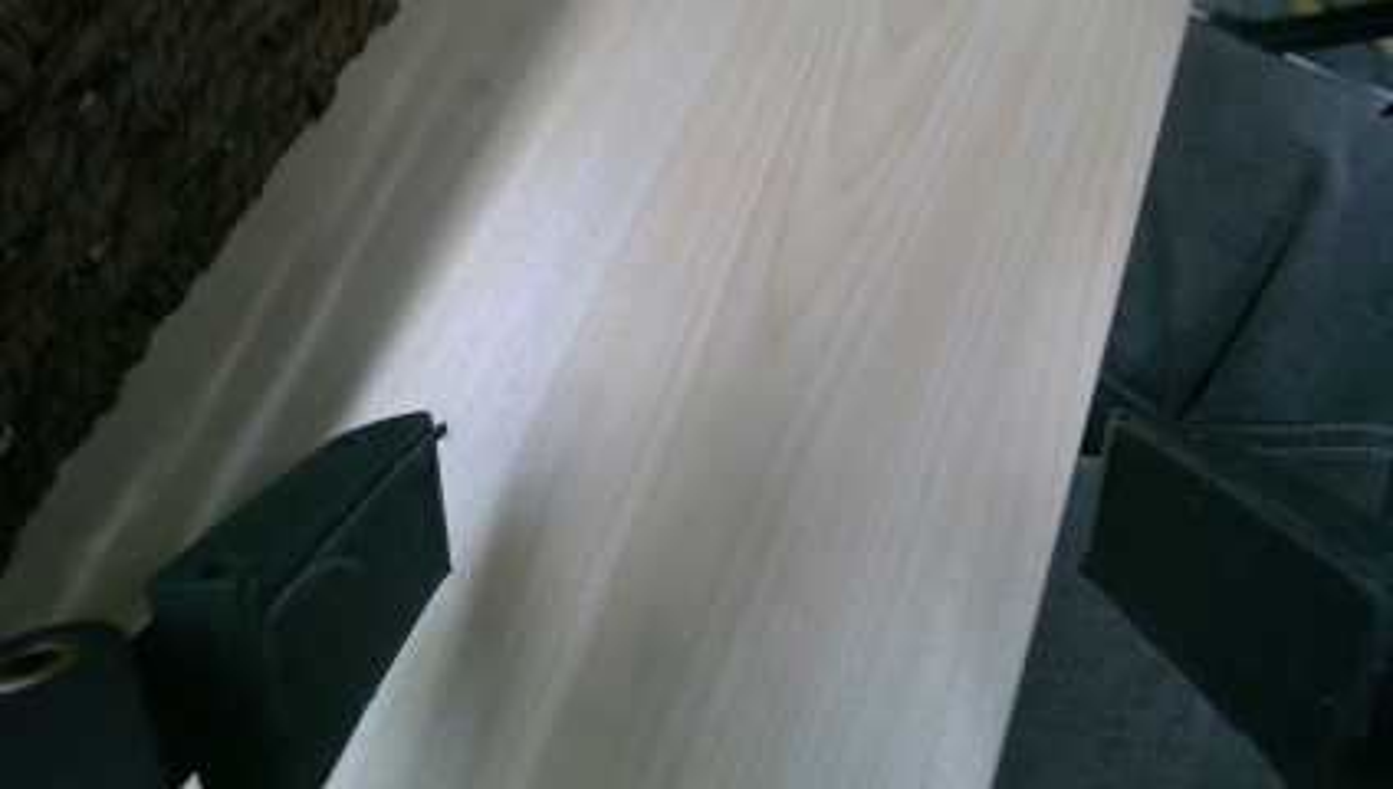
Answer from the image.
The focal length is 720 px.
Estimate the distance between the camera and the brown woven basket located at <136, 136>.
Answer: about 10.4 centimeters
